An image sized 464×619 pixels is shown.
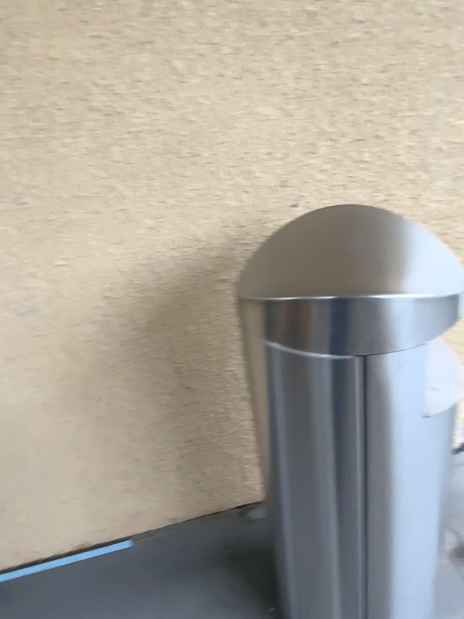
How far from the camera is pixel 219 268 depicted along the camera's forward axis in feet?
4.33

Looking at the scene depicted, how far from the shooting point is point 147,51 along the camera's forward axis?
1054mm

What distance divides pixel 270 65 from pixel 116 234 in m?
0.51

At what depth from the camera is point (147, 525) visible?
65.7 inches

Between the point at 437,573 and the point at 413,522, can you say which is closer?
the point at 413,522

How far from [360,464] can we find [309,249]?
379 millimetres

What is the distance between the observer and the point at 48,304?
1.26 metres

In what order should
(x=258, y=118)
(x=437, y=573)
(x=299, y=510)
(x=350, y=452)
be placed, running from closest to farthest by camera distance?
(x=350, y=452) < (x=299, y=510) < (x=258, y=118) < (x=437, y=573)

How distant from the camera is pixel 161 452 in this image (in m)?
1.55

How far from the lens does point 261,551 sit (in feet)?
5.11

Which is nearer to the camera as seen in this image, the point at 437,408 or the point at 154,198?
the point at 437,408

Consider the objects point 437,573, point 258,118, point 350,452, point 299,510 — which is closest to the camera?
point 350,452

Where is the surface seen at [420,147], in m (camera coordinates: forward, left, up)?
(1.26, -0.47, 0.38)

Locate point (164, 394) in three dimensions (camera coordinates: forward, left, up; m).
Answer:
(1.46, 0.19, -0.26)

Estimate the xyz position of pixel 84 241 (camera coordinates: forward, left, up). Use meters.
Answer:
(1.21, 0.35, 0.14)

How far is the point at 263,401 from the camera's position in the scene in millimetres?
1269

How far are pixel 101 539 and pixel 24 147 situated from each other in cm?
123

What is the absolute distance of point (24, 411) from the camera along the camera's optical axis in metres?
1.39

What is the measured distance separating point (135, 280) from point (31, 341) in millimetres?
308

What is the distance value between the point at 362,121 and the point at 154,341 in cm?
76

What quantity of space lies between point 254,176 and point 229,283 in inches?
11.0

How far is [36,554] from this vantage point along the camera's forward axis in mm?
1632

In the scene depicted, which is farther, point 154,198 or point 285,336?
point 154,198
